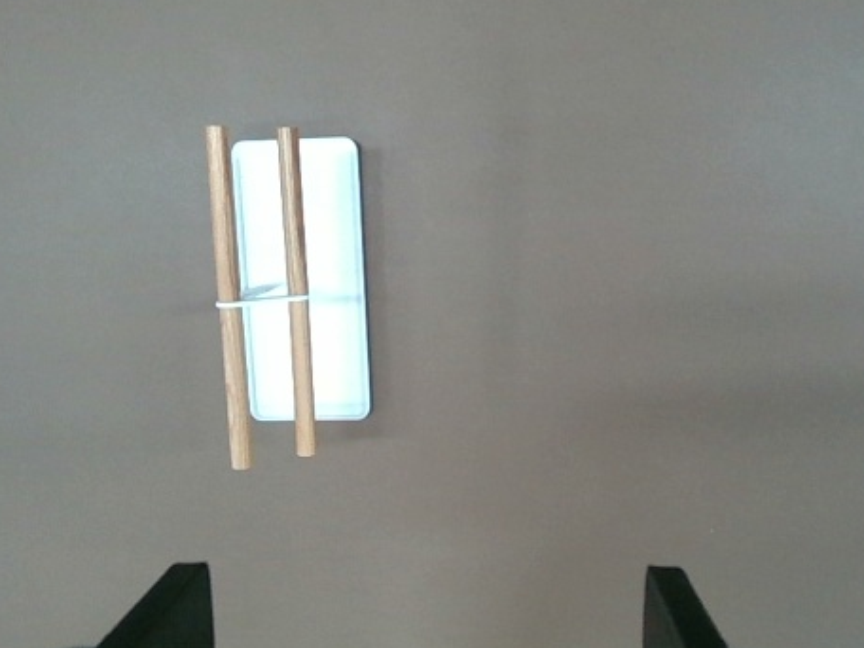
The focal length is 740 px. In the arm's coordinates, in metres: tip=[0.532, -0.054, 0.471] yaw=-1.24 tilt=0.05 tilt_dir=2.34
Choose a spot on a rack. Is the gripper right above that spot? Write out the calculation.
Rack: pixel (304, 277)
Spot straight below the gripper: (486, 345)
Offset right in the image ~ -0.136 m
Offset up in the image ~ 0.063 m
Image right, in the arm's axes = (cos(yaw), sin(yaw)) = (cos(-1.24), sin(-1.24)) = (0.325, -0.946)
Image up, in the arm's axes = (-sin(yaw), cos(yaw)) = (0.946, 0.325)
Move = offset right * image right + offset up * image up = -0.136 * (0.325, -0.946) + 0.063 * (0.946, 0.325) = (0.015, 0.149) m
New position = tip + move = (0.532, -0.054) + (0.015, 0.149) = (0.547, 0.095) m
Length of the move = sqrt(0.015**2 + 0.149**2) = 0.150 m
Lined up (within 0.02 m)? 0.150 >= 0.02, so no
